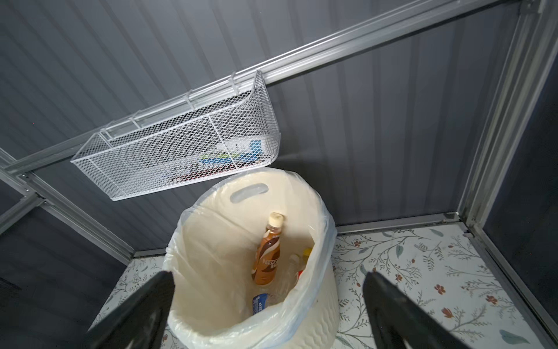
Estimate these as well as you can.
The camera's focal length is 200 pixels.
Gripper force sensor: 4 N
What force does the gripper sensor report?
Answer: 4 N
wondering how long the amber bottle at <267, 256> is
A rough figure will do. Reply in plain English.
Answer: Roughly 17 cm.
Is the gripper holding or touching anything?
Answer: No, nothing can be seen held between the gripper's fingers.
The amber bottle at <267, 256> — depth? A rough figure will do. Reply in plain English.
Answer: It's roughly 45 cm from the lens.
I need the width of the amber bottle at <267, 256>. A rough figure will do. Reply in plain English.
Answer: Somewhere near 5 cm.
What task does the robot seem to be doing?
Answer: Probably putting items into or taking them out of a bin
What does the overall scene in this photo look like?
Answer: A white bin with a plastic liner stands on a floral-patterned surface, with a bottle and other items inside it. A white wire mesh basket hangs from a metal rail above, against dark grey ribbed panels. Dark gripper fingers show at the bottom of the view.
